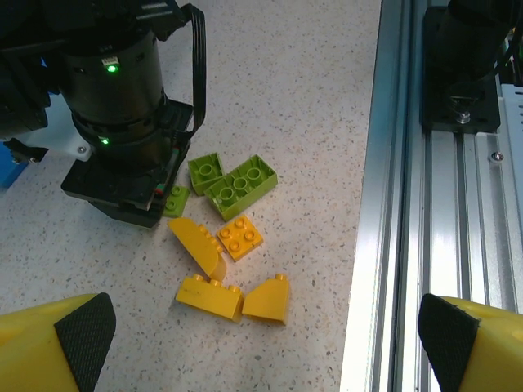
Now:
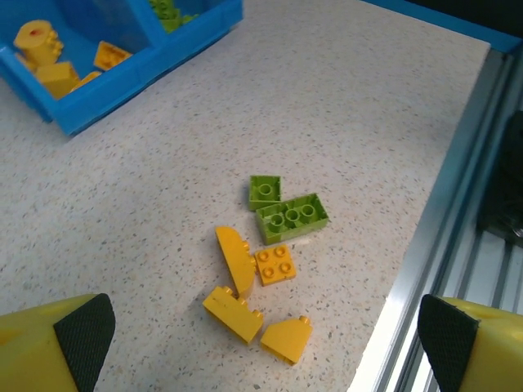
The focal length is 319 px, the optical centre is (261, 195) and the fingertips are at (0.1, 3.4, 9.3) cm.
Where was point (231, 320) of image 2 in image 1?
[208, 304]
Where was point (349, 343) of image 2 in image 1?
[334, 283]
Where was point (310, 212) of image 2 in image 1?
[257, 174]
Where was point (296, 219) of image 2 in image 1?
[245, 186]
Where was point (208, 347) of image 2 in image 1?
[200, 338]
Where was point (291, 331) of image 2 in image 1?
[269, 292]
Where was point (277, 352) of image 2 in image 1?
[264, 317]
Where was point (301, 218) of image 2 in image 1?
[249, 183]
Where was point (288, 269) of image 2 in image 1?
[252, 236]
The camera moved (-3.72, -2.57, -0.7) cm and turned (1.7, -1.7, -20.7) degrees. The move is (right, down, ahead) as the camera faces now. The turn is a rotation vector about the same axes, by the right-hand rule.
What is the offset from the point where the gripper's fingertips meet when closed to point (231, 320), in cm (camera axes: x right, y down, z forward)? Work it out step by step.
Same point in image 1: (208, 304)
Lens distortion: small
Corrected for the turn = (208, 304) rotated by (-1.7, 1.7, 20.7) degrees = (180, 289)
Disparity in x = 180 - 231 = -51 px
Pixels from centre = 180 - 261 = -81 px
Depth = (focal length * move right - pixels from centre * move ahead) / disparity = (319 * (-3.72) - (-81) * (-0.7)) / (-51) = (-1186.68 - 56.7) / (-51) = -1243.38 / (-51) = 24.4 cm
Right of the camera = (x - centre x) * depth / focal length = (231 - 261) * 24.4 / 319 = -2.3 cm
Down from the camera = (y - centre y) * depth / focal length = (320 - 195) * 24.4 / 319 = 9.6 cm
From the fingertips = (right, down, depth) - fingertips = (-2.3, 9.6, 24.4) - (0.1, 3.4, 9.3) = (-2.4, 6.2, 15.1) cm
Would closing now pinch that exact spot? no
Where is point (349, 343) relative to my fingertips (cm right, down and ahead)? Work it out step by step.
Same point in image 1: (334, 283)
Lens distortion: small
Corrected for the turn = (334, 283) rotated by (-1.7, 1.7, 20.7) degrees = (306, 316)
Disparity in x = 306 - 349 = -43 px
Pixels from centre = 306 - 261 = 45 px
Depth = (focal length * move right - pixels from centre * move ahead) / disparity = (319 * (-3.72) - 45 * (-0.7)) / (-43) = (-1186.68 - (-31.5)) / (-43) = -1155.18 / (-43) = 26.9 cm
Right of the camera = (x - centre x) * depth / focal length = (349 - 261) * 26.9 / 319 = 7.4 cm
Down from the camera = (y - centre y) * depth / focal length = (343 - 195) * 26.9 / 319 = 12.5 cm
From the fingertips = (right, down, depth) - fingertips = (7.4, 12.5, 26.9) - (0.1, 3.4, 9.3) = (7.3, 9.1, 17.6) cm
Would closing now pinch that exact spot? no
